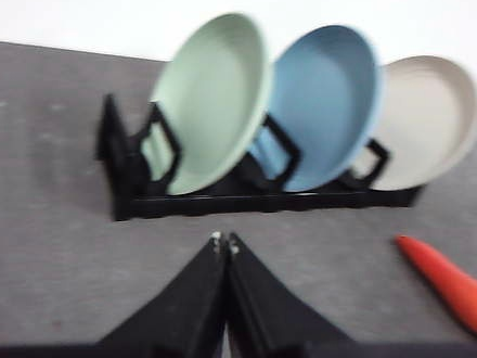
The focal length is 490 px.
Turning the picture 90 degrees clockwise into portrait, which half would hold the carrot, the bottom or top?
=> bottom
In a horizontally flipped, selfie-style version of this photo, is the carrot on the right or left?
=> left
